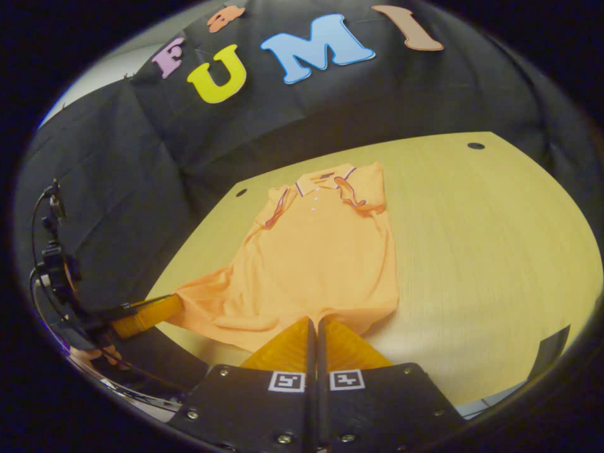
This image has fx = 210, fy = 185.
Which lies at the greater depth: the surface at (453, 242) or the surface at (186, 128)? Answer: The surface at (186, 128)
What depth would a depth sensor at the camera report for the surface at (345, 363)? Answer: 77 mm
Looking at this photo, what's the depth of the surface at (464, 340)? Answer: 119 mm
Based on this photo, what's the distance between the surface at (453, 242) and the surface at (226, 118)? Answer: 896 mm
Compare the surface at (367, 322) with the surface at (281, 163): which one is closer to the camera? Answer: The surface at (367, 322)
